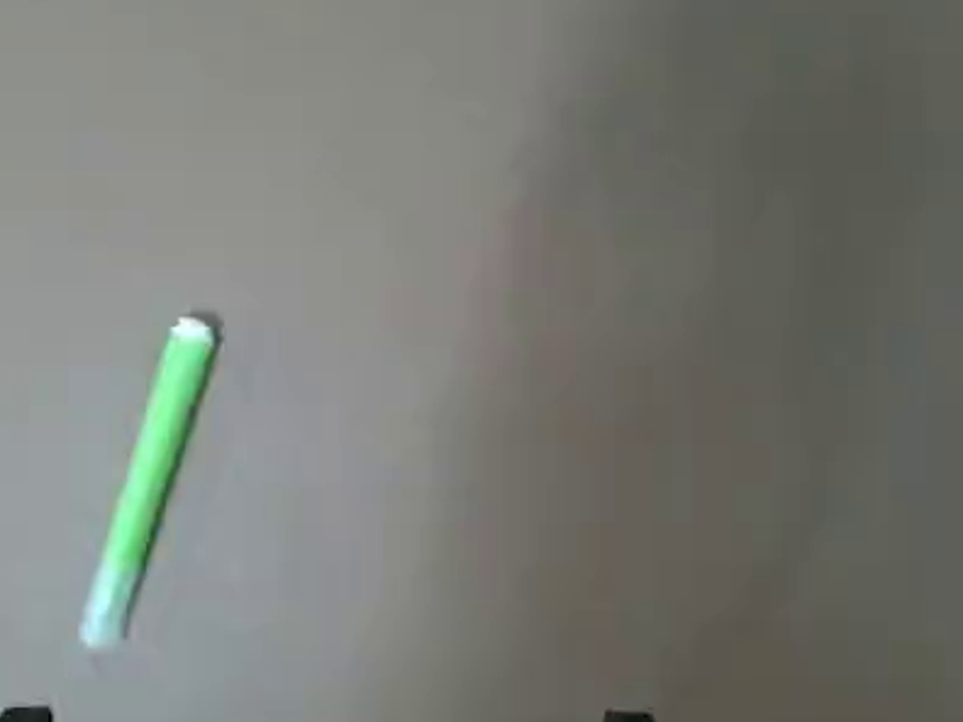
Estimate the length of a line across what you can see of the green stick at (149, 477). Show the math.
Actual size ≈ 13.0 cm
Opposite edges: (98, 649), (197, 320)
Size in pixels = √((197 − 98)² + (649 − 320)²) = 344 px
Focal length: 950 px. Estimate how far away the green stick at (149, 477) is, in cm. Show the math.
Depth = focal length × actual size ÷ size in pixels = 950 × 13.0 ÷ 344 = 35.9 cm
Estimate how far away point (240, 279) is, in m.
0.334
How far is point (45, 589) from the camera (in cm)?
35.4
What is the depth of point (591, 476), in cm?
33.0
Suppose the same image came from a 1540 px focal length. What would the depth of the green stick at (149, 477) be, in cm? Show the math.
Depth = focal length × actual size ÷ size in pixels = 1540 × 13.0 ÷ 344 = 58.2 cm
